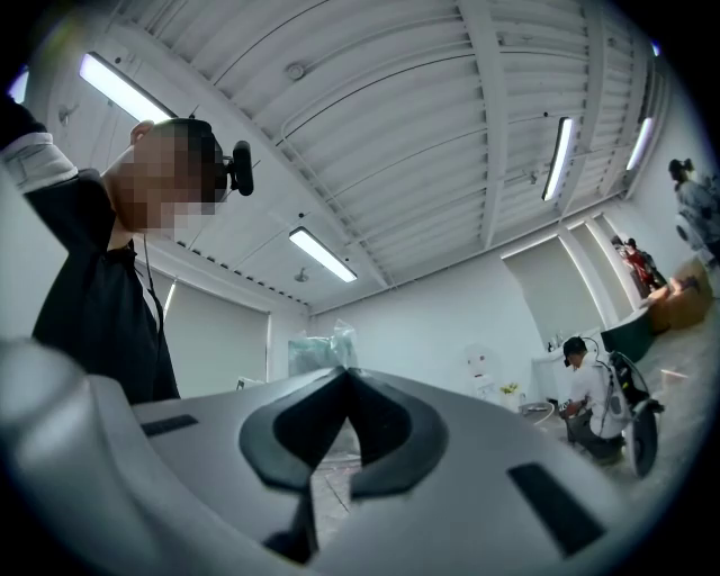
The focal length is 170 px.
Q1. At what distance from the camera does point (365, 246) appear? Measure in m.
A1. 2.465 meters

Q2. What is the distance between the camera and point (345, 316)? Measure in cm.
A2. 358.4 centimeters

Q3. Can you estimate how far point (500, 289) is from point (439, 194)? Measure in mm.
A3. 1943 millimeters

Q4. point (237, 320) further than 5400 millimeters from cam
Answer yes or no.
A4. no

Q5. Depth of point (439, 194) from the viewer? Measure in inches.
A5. 69.6 inches

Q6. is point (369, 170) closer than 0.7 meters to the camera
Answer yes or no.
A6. no

